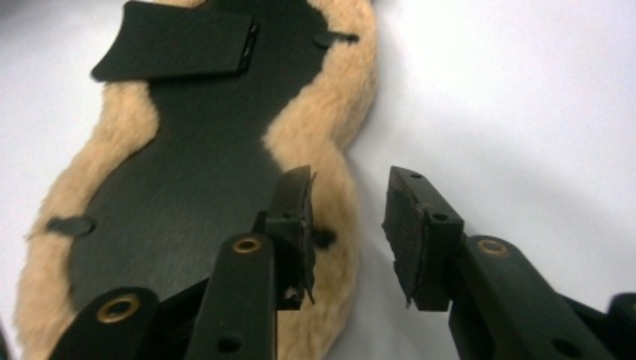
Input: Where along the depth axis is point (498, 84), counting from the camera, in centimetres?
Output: Around 15.5 cm
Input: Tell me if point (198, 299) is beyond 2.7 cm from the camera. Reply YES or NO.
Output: YES
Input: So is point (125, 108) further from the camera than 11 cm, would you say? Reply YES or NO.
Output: YES
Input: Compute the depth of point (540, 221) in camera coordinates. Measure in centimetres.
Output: Around 12.8 cm
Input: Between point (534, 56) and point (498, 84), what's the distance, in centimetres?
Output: Around 2.5 cm
